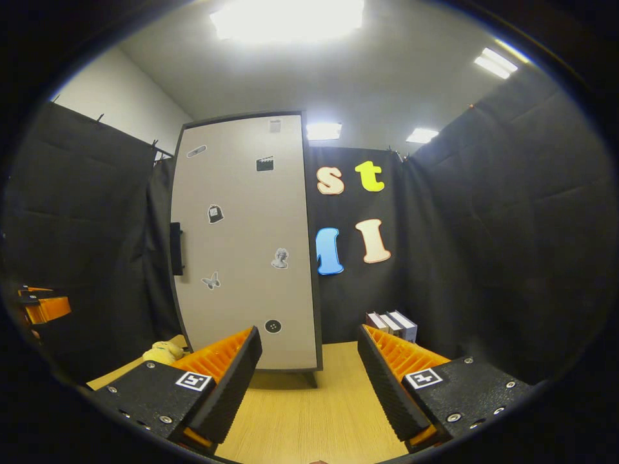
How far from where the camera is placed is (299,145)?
0.16 metres

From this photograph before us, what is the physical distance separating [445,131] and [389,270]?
0.33m

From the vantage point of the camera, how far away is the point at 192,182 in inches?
6.16

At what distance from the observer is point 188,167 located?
157mm

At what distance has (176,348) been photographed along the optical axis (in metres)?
0.18

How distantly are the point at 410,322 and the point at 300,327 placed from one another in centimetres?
10.8

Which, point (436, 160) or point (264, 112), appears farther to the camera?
point (436, 160)

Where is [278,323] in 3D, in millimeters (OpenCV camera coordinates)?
(-25, 84, 152)

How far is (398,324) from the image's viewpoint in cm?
17.3

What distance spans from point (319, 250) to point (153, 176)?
0.40 metres

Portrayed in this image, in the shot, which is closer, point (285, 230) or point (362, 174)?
point (285, 230)

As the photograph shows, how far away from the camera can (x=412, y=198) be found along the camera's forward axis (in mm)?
403

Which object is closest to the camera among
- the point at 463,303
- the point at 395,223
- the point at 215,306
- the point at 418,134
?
the point at 215,306

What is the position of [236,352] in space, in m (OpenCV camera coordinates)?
(-0.038, 0.071, 0.085)

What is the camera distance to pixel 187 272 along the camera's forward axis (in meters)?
0.15

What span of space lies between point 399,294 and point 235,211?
1.196 feet

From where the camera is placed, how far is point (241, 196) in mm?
157

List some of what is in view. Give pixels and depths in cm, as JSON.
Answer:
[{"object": "door", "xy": [246, 245], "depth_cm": 15.5}]
